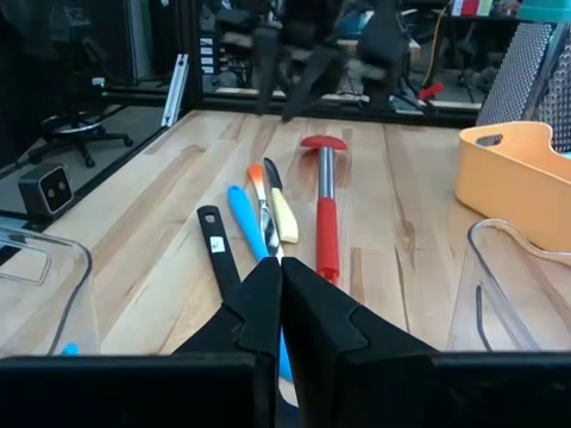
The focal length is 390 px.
Along the camera's viewing axis, point (528, 284) is 361 mm out.
The photo places point (353, 55) at a depth of 373 mm.
The depth at point (86, 138) is 2586 mm.
In this image, the depth of point (451, 247) is roughly 404 mm.
The camera sees point (151, 252) at a depth of 369 mm.
The estimated depth of point (85, 406) from the camera is 34 mm.
The depth at point (8, 383) is 33 mm.
